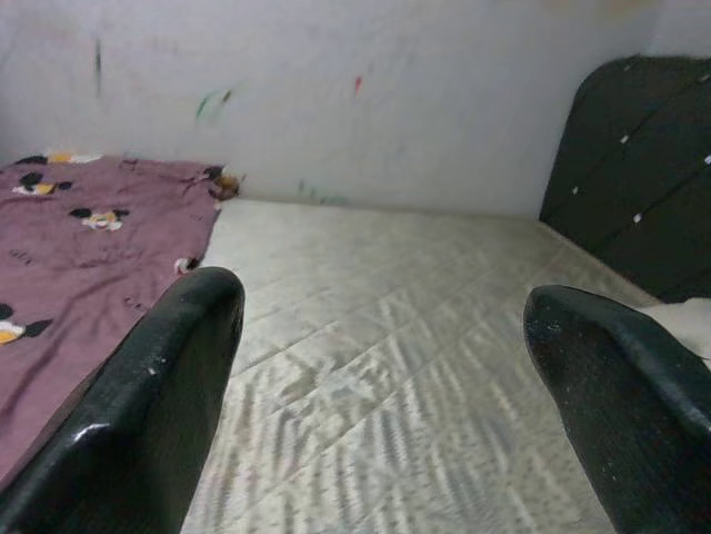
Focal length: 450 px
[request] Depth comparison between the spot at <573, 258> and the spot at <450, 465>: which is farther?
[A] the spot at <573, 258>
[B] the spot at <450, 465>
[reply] A
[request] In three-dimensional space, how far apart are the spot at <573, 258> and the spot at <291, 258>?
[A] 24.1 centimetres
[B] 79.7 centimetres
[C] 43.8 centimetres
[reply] B
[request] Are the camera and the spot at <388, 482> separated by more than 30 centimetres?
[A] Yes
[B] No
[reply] A
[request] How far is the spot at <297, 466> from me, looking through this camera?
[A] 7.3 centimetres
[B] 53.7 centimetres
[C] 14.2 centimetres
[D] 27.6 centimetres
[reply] B
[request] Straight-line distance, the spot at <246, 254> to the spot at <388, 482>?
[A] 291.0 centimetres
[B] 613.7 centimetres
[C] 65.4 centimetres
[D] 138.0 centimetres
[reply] C
